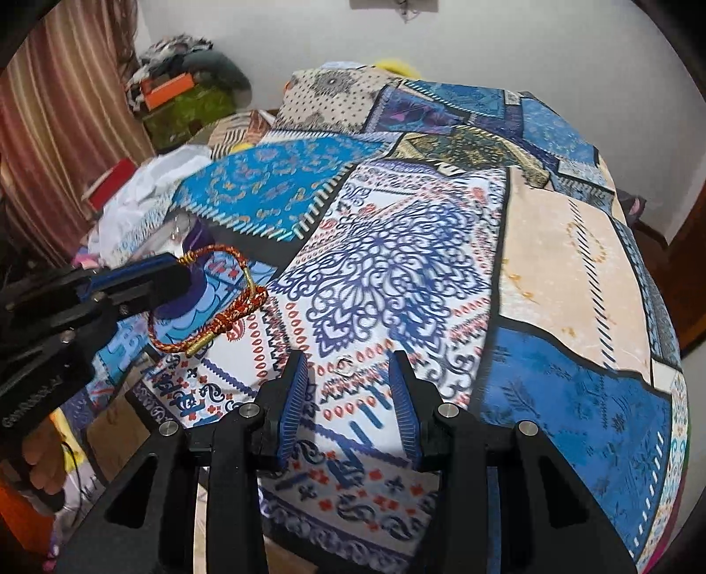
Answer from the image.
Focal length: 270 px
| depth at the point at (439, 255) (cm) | 15.6 |
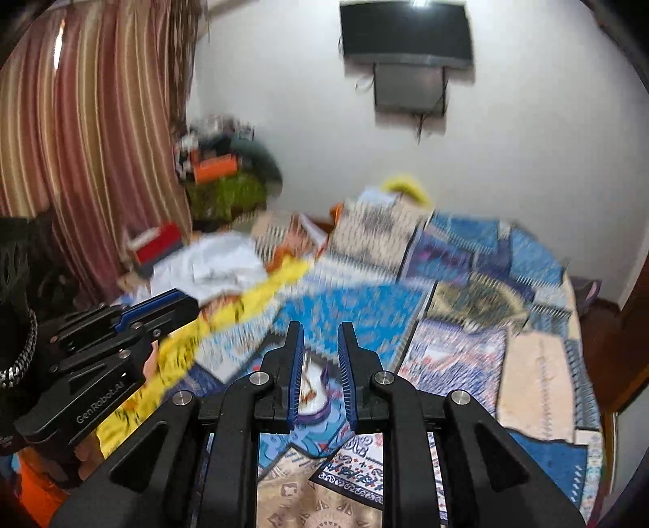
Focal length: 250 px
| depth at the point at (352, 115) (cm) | 130.7 |
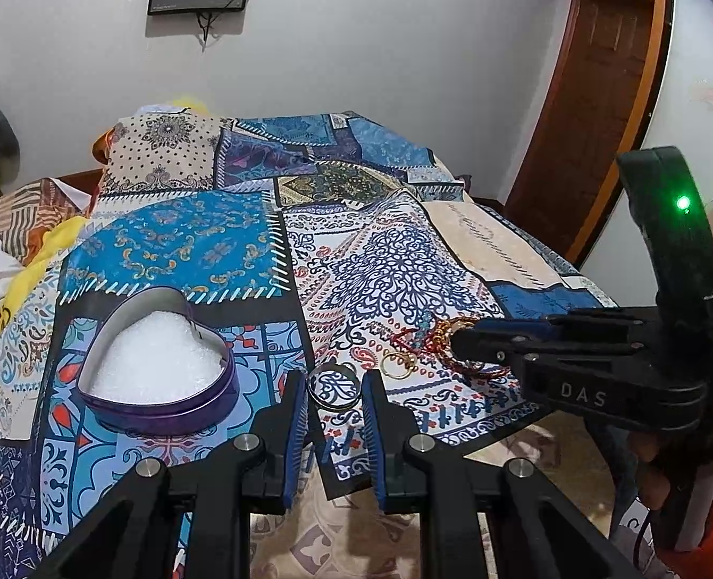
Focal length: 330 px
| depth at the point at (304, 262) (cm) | 31.2 |
